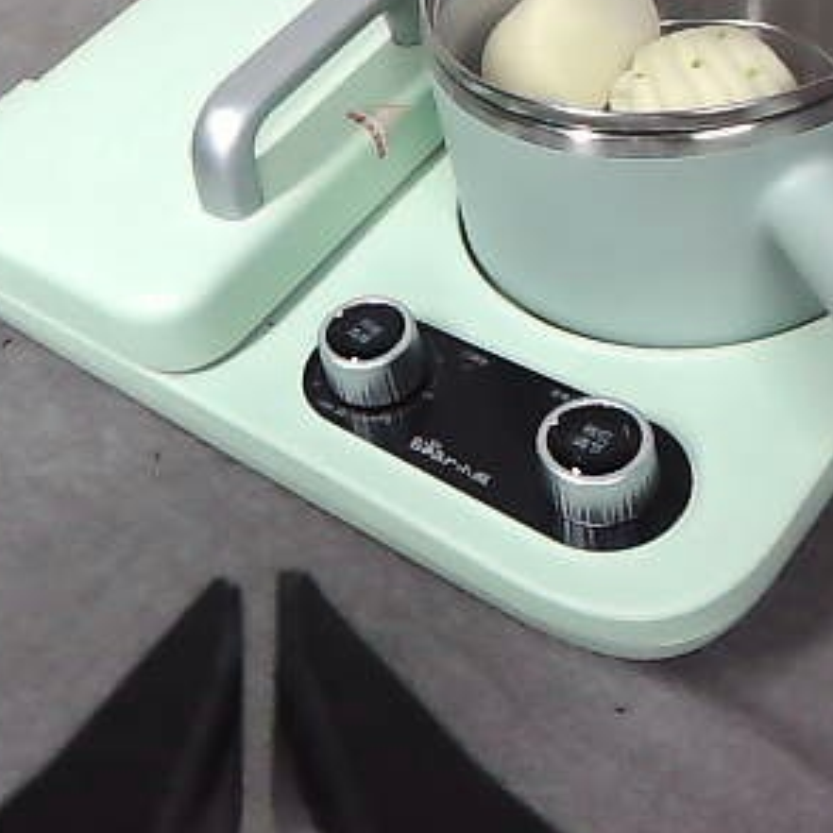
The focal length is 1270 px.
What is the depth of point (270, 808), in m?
0.391
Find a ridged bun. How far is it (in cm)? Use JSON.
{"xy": [704, 69], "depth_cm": 39.2}
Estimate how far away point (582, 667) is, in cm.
39.7
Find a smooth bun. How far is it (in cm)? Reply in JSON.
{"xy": [568, 29], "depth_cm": 42.5}
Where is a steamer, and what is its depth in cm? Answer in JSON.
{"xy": [655, 219], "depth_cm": 36.9}
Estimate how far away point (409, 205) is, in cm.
48.4
